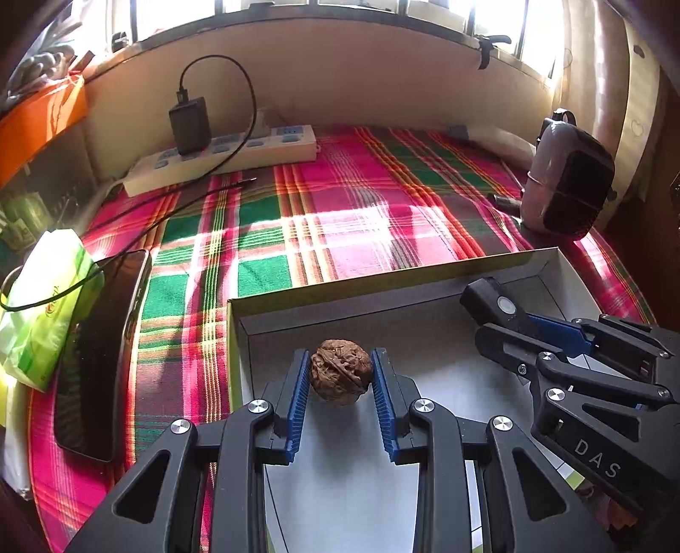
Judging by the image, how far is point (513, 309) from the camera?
0.125 metres

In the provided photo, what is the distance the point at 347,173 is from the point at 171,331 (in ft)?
0.741

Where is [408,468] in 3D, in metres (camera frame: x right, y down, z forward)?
(0.033, 0.086, 0.102)

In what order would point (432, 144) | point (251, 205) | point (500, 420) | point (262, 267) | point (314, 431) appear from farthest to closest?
point (432, 144)
point (251, 205)
point (262, 267)
point (314, 431)
point (500, 420)

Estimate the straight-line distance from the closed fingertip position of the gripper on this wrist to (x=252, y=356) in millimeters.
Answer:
47

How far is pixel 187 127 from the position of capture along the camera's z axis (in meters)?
0.223

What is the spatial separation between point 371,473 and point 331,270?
126 mm

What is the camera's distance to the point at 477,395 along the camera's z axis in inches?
4.91

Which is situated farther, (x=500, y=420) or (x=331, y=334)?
(x=331, y=334)

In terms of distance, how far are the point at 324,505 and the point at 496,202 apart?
315 millimetres

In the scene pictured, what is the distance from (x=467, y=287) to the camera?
138mm

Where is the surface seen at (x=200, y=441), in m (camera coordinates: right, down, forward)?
(-0.043, 0.048, 0.063)

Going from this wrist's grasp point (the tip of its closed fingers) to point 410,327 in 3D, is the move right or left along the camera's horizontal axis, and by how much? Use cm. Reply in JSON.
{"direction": "right", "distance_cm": 4.2}

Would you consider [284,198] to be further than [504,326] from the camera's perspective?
Yes

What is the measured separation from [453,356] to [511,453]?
0.299 feet

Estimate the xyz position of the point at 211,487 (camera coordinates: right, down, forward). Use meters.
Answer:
(-0.064, 0.099, 0.091)

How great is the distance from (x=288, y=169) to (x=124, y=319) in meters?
0.220

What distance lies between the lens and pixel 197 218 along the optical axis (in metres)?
0.210

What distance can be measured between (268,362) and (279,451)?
0.237 feet

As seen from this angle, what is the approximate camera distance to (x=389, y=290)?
0.470 ft

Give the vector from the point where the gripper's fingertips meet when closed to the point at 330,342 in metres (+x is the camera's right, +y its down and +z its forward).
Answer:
(-0.004, -0.011, -0.013)

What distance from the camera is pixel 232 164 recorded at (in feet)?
0.844

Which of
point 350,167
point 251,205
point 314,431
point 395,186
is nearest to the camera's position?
point 314,431

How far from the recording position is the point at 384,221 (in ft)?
0.698

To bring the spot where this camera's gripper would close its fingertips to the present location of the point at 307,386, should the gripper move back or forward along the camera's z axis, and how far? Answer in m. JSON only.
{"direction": "back", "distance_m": 0.025}

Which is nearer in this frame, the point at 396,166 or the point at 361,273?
the point at 361,273

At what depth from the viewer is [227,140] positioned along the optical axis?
0.270 metres
